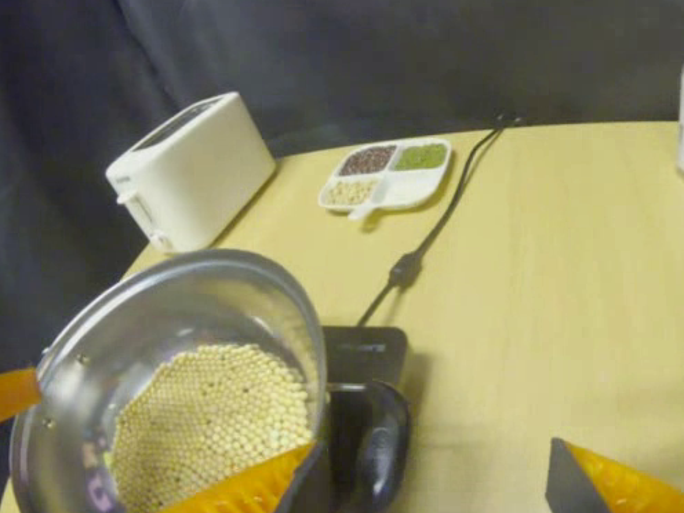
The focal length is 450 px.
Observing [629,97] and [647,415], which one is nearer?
[647,415]

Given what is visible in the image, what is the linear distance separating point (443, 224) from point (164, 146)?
360 millimetres

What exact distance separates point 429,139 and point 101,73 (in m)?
0.569

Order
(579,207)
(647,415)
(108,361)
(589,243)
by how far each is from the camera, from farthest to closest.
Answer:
(579,207) > (589,243) > (108,361) > (647,415)

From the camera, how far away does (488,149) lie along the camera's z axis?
1.836 feet

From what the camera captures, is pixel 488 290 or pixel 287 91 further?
pixel 287 91

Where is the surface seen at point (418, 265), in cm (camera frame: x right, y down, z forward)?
(7.4, 1.0, 42.6)

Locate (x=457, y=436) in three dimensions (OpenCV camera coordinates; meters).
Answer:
(0.075, 0.142, 0.277)

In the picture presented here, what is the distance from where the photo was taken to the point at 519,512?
0.706 feet

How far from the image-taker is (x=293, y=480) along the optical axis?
11.6 cm

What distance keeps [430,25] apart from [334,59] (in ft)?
0.493

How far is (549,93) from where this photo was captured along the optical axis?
0.540m

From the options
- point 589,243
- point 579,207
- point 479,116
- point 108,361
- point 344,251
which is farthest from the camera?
point 479,116

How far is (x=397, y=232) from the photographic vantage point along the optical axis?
0.479 metres

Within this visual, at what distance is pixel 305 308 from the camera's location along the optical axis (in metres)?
0.243

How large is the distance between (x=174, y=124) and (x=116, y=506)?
574mm

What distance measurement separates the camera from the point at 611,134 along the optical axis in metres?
0.493

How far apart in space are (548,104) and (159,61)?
2.032 feet

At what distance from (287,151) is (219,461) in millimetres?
599

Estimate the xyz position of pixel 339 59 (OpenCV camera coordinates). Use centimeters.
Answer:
(-1.6, -32.4, 59.3)

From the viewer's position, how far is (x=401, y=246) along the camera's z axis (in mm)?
460

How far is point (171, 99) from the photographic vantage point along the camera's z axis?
0.688 metres

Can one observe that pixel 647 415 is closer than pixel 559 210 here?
Yes
